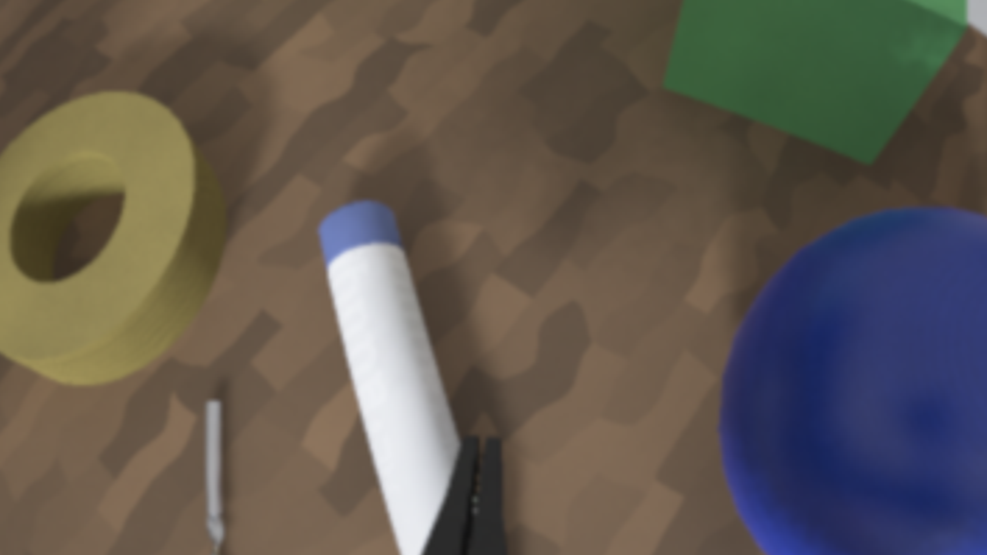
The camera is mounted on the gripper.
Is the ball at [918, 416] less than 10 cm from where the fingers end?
Yes
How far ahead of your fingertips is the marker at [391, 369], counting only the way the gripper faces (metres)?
0.020 m
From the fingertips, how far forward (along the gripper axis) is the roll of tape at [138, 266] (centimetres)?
3.1 cm
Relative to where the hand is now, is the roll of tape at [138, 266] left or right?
Left
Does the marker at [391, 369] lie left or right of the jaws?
Left
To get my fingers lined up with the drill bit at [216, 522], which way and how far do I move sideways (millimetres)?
Left by 55 mm
